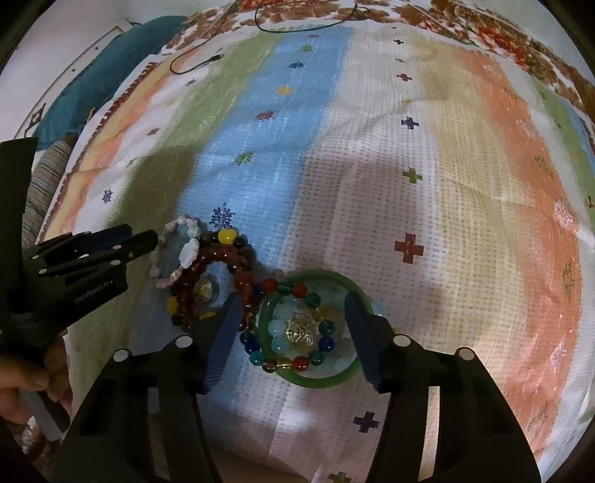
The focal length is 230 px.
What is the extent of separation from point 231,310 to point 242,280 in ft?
0.140

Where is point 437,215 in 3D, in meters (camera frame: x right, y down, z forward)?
(0.099, -0.019, 0.139)

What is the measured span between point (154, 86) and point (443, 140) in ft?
1.731

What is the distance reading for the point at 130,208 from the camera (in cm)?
20.2

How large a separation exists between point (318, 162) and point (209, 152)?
0.113 m

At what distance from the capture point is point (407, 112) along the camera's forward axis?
17.4 centimetres

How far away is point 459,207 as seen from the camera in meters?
0.136

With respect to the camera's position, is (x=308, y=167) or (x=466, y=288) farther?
(x=308, y=167)

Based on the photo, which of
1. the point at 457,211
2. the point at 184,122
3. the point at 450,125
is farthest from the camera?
the point at 184,122

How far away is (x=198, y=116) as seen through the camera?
0.777 feet

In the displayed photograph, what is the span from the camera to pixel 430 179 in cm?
14.8

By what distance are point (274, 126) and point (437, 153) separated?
150mm

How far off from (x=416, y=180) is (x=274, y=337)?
0.149 metres

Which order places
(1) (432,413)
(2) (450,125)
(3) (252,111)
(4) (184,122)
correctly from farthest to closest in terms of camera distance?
(4) (184,122) > (3) (252,111) > (2) (450,125) > (1) (432,413)

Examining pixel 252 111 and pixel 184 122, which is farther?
pixel 184 122

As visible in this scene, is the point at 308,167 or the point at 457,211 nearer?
the point at 457,211

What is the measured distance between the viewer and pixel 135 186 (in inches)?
8.33

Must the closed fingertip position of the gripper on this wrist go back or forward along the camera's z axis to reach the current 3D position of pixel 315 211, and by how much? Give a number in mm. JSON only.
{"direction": "forward", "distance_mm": 30}

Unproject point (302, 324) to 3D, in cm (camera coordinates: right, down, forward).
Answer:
(0.3, 5.1, 13.6)

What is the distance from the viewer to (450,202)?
0.457 feet

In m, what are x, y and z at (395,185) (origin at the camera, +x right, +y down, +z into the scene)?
(0.072, -0.042, 0.152)

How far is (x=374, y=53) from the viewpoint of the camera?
0.229 metres

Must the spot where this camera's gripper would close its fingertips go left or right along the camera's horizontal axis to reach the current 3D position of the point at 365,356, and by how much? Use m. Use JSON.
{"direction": "right", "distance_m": 0.025}

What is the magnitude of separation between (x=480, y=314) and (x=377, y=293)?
0.078 m

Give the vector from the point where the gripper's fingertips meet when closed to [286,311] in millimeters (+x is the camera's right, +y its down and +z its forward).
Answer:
(-7, 7, 12)

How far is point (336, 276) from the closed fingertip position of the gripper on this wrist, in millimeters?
28

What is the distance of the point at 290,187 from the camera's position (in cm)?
17.0
